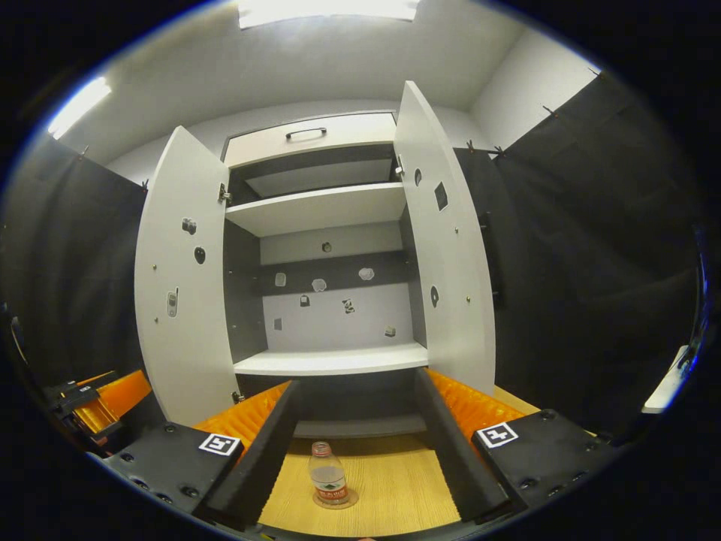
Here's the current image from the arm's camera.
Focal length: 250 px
Tell me if pixel (x=303, y=257) is farther away than pixel (x=436, y=274). Answer yes or no.
Answer: Yes
Tell me if pixel (x=336, y=103) is farther away than pixel (x=514, y=358). Answer yes or no.
Answer: Yes
Tell me if pixel (x=348, y=367) is farther away than pixel (x=318, y=407). Answer yes or no.
Answer: No
Let me check the distance from pixel (x=336, y=103) to pixel (x=370, y=131).
Answer: Around 1612 mm
